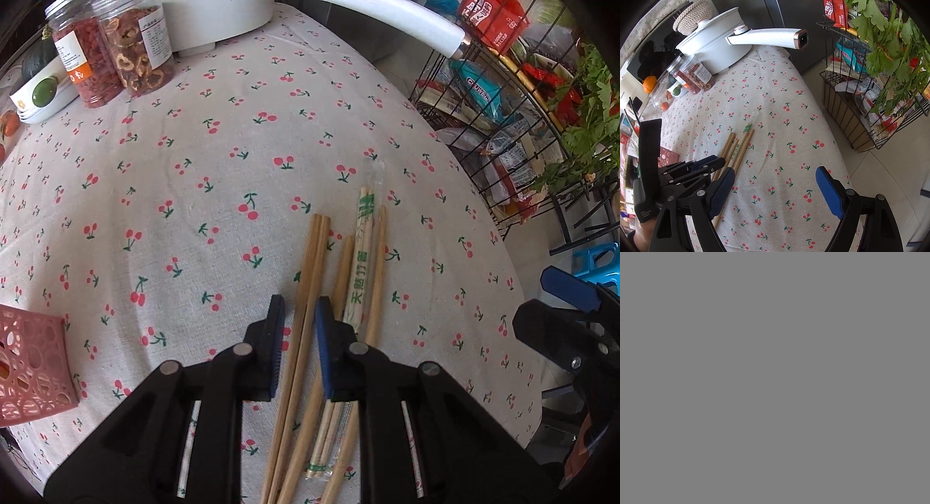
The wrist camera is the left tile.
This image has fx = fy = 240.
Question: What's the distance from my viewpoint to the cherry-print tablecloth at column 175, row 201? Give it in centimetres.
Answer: Approximately 13.6 centimetres.

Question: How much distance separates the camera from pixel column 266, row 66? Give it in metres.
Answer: Approximately 0.186 metres.

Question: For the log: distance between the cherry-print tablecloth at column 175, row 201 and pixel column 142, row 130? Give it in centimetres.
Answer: Approximately 8.2 centimetres.

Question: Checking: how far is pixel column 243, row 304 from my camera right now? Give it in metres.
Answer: Approximately 0.124 metres.

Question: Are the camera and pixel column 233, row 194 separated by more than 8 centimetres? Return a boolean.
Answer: True

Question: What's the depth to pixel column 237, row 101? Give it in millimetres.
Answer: Approximately 167 millimetres.

